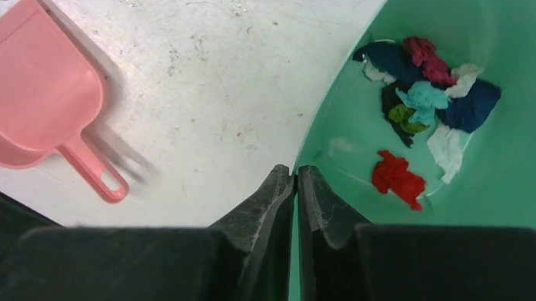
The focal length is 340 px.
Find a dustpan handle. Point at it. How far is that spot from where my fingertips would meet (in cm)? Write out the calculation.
Where the fingertips would meet: at (294, 170), depth ≈ 14.9 cm
Dustpan handle: at (78, 150), depth ≈ 33.3 cm
Forward = object depth - fingertip depth = 33.3 - 14.9 = 18.4 cm
Right of the fingertips ≈ -22.1 cm
Down from the fingertips ≈ 0.4 cm
Total distance = sqrt(forward^2 + right^2 + down^2) = sqrt(18.4^2 + (-22.1)^2 + 0.4^2) = 28.8 cm
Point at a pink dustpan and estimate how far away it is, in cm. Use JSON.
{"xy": [39, 81], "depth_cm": 33.6}
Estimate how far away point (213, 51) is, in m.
0.36
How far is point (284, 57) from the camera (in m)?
0.37
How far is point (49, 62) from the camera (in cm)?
33.2
